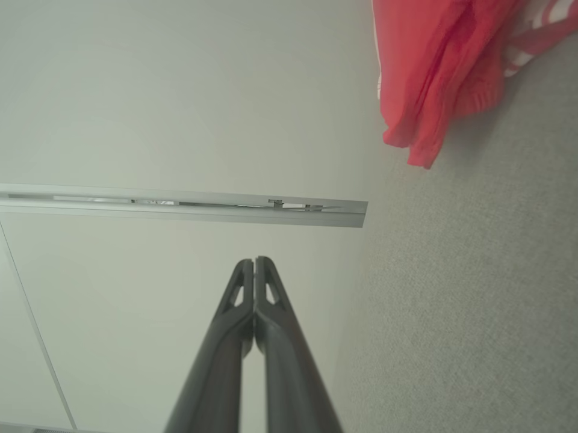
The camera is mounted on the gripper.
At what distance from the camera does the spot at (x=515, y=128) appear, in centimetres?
18.3 centimetres or so.
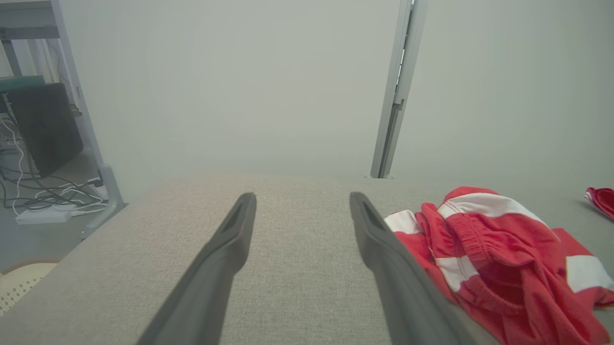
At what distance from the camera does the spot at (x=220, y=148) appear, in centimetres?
79.6 centimetres or so.
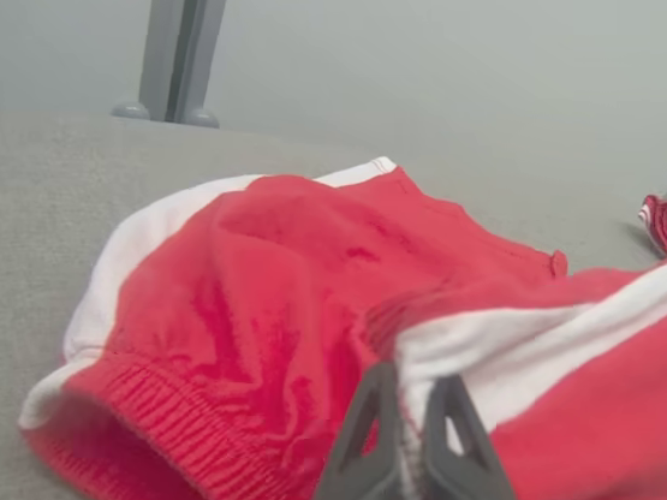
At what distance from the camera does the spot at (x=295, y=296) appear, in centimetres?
20.1 centimetres or so.
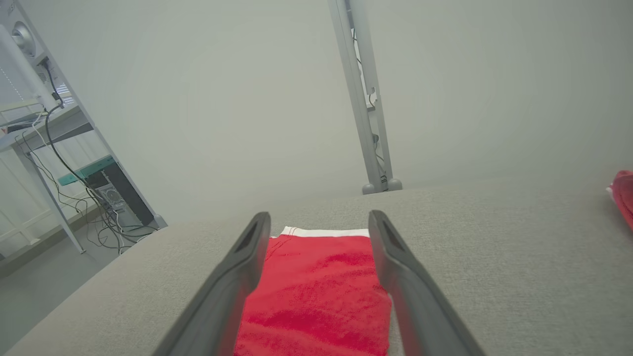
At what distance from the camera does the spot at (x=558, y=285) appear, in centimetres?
19.0 centimetres or so.
